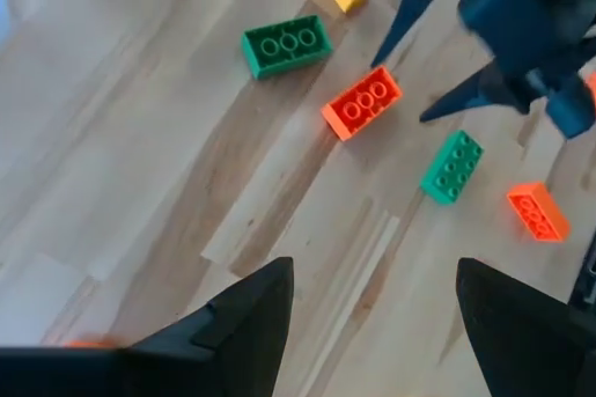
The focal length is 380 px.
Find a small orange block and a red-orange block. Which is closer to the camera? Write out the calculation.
Small orange block: at (531, 200), depth ≈ 37.3 cm
Red-orange block: at (363, 102), depth ≈ 32.0 cm
Depths: 32.0 < 37.3
Closer to the camera: red-orange block
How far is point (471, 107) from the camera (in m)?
0.262
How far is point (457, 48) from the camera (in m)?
0.377
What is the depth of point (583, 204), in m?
0.434
